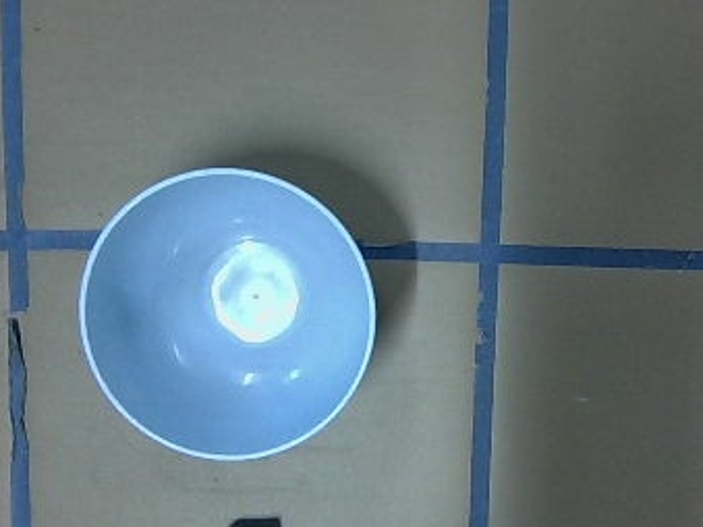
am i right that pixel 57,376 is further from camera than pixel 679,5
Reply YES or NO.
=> YES
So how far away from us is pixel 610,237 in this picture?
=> 47.5 centimetres
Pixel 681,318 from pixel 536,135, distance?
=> 11.9 centimetres
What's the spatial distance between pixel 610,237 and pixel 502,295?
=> 6.2 centimetres
